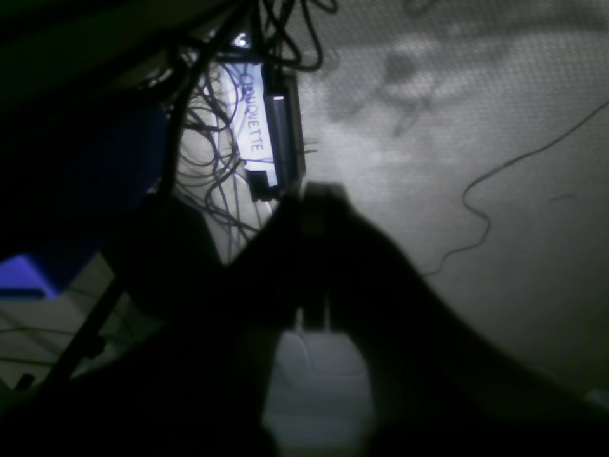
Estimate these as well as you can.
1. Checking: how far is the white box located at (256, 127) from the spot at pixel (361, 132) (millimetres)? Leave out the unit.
203
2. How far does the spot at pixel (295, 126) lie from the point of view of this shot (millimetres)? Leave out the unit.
659
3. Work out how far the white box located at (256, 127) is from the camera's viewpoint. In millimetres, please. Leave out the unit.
682
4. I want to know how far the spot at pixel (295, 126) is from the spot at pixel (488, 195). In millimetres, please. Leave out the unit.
426
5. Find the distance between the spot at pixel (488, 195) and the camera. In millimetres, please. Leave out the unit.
716
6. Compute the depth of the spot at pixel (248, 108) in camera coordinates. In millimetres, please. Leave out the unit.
660
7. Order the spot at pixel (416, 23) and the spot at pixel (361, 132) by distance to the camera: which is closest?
spot at pixel (416, 23)
